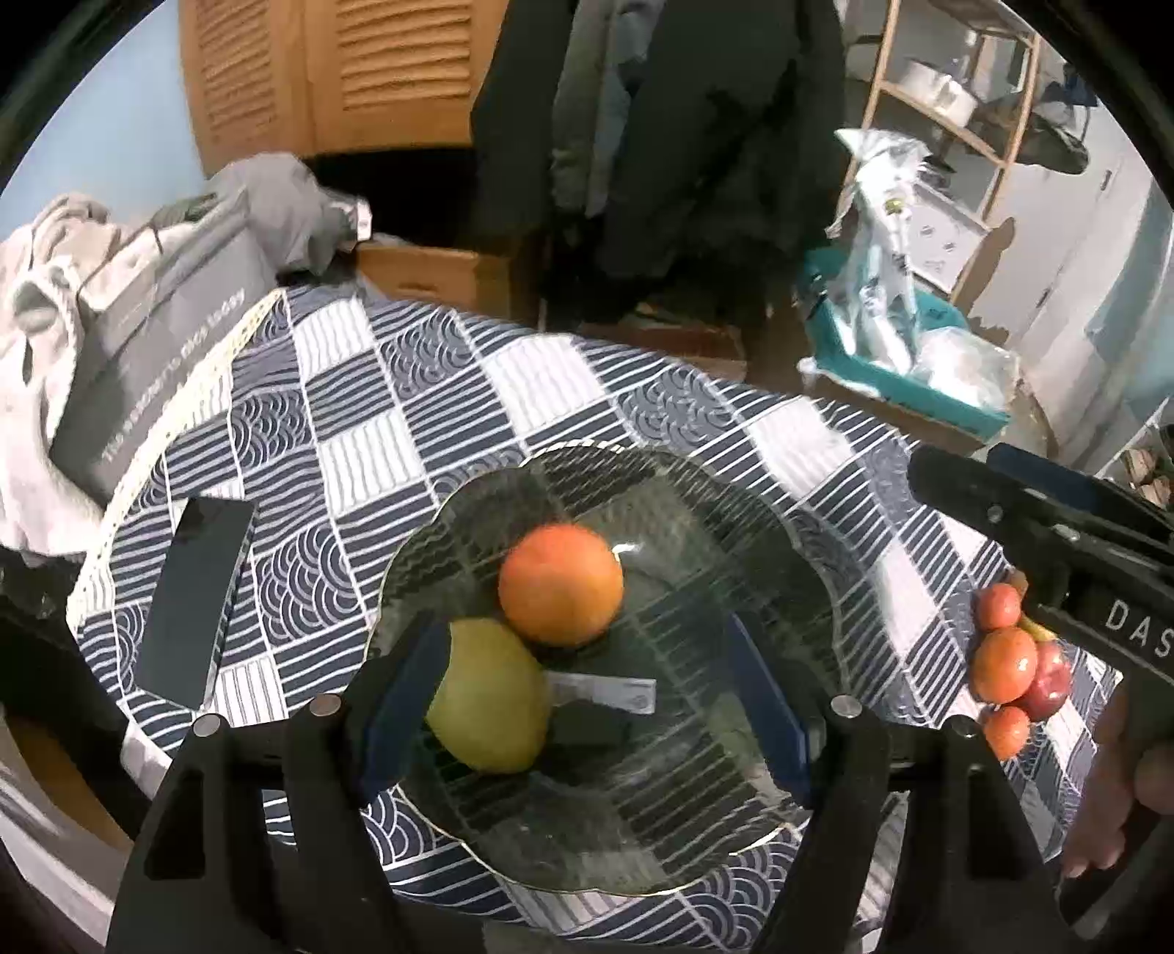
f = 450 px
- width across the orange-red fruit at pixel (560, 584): 6.5 centimetres
